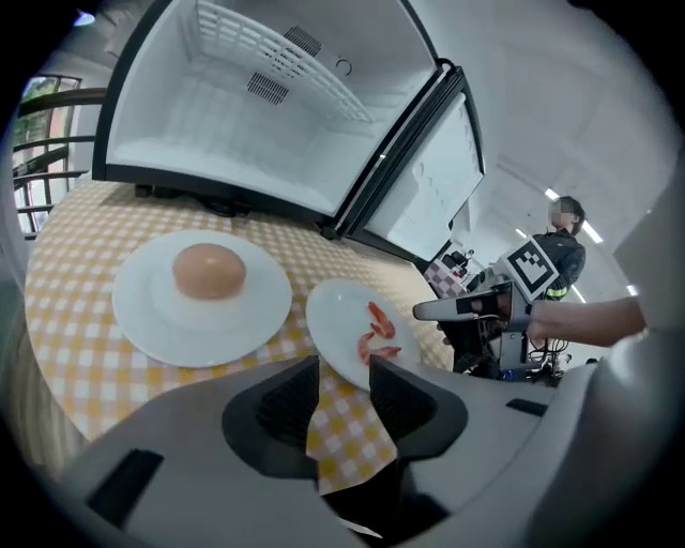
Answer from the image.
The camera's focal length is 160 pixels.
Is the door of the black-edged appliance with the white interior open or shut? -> The appliance's door is open.
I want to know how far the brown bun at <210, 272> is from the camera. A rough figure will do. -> ~0.10 m.
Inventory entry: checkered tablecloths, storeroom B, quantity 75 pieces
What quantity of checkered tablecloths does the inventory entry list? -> 75 pieces
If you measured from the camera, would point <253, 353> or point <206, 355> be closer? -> Point <206, 355>.
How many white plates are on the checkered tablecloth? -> There are two white plates on the tablecloth.
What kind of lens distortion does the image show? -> Strong fisheye distortion with dark corners
